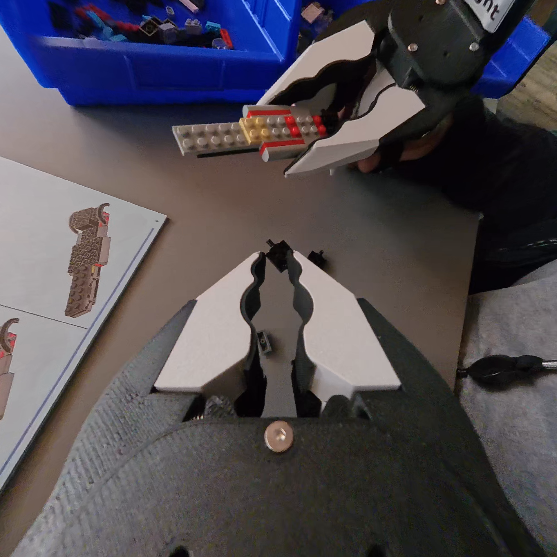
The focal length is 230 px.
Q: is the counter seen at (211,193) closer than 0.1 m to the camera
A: No.
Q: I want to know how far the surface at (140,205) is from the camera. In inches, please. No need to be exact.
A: 7 in.
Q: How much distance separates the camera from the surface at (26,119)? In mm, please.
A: 189 mm.
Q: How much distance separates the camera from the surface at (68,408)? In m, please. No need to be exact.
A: 0.13 m.
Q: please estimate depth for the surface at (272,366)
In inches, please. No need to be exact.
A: 7 in.
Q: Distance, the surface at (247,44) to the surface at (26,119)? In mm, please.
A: 231 mm.
